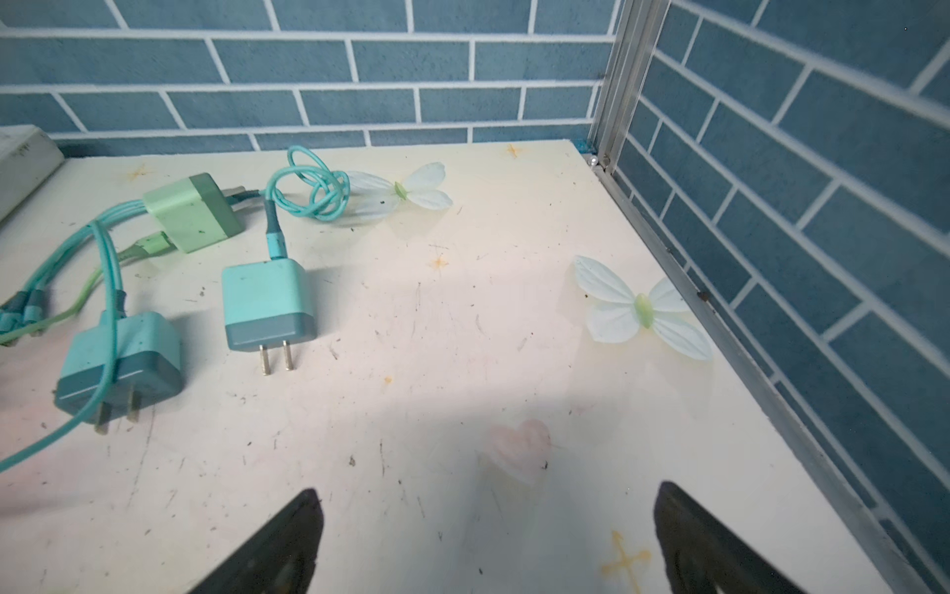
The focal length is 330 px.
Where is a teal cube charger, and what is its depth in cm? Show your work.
Pixel: (268, 306)
Edge pixels: (258, 262), (274, 346)
Size in pixels = √((274 - 258)² + (346 - 262)²) = 86 px
Physical size ≈ 4.7 cm
Depth = focal length · physical size / size in pixels = 330 · 4.7 / 86 = 18.0 cm
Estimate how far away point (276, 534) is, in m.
0.075
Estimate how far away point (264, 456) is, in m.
0.174
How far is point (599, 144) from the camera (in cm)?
43.7
